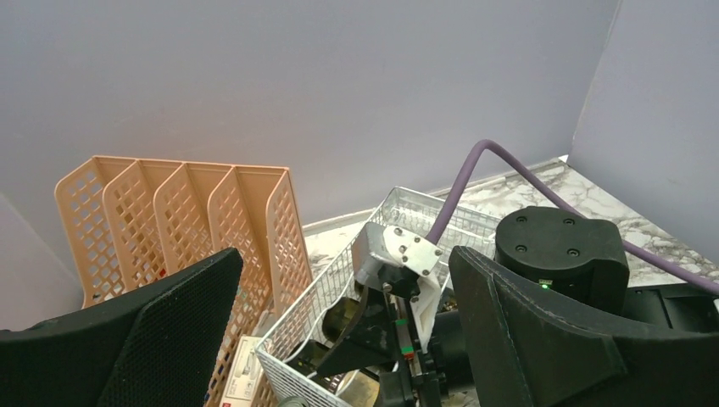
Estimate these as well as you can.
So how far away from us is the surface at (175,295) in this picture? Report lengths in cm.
9.7 cm

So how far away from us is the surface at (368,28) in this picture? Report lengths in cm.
62.0 cm

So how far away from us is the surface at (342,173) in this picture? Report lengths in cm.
78.0 cm

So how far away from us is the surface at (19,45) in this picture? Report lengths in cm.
48.6 cm

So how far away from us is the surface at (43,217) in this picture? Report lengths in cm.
62.4 cm

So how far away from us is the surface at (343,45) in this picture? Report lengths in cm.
62.3 cm

